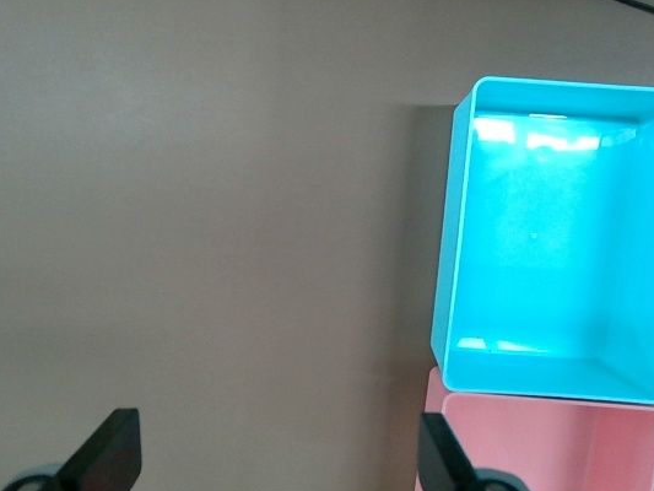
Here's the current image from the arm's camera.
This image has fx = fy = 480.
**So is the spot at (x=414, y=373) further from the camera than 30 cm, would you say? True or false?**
True

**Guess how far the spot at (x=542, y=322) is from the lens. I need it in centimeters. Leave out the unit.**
60.0

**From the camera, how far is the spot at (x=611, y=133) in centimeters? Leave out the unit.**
57.1

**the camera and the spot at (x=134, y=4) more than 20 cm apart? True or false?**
True

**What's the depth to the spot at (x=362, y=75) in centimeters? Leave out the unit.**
55.9

